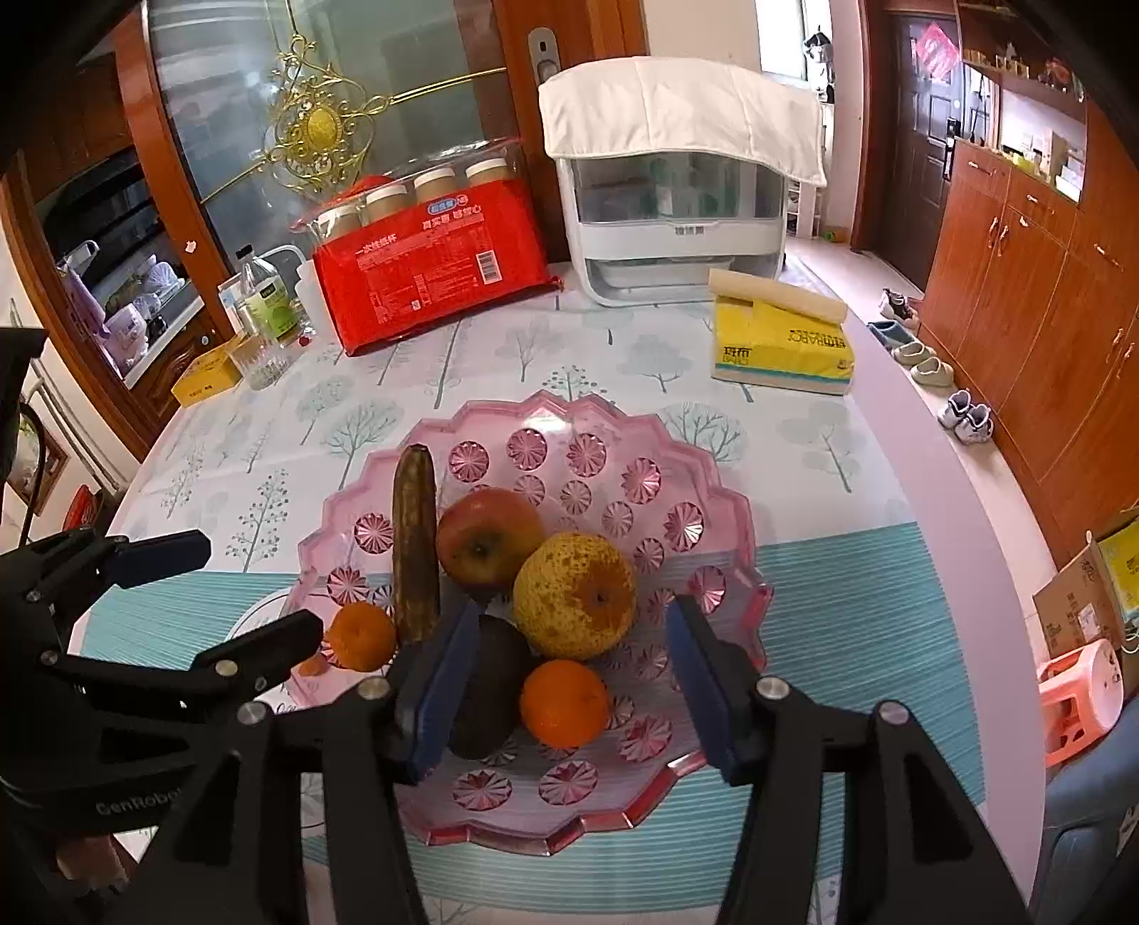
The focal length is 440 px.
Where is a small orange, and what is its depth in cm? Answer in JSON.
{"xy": [563, 701], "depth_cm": 18.5}
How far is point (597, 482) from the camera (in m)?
0.29
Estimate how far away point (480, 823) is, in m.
0.15
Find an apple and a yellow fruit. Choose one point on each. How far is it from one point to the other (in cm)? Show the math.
Apple: pixel (484, 538), depth ≈ 24.8 cm
Yellow fruit: pixel (575, 592), depth ≈ 21.2 cm
Offset in the image plane ≈ 5.7 cm
Depth offset = 24.8 − 21.2 = 3.6 cm
Distance = √(offset in the image plane² + depth offset²) = √(5.7² + 3.6²) = 6.7 cm
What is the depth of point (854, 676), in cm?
21.3
